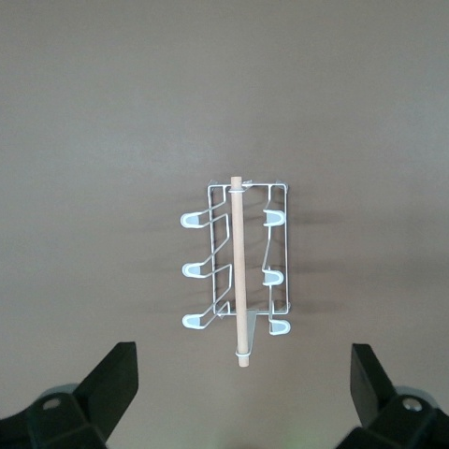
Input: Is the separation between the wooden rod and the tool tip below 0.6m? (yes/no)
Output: yes
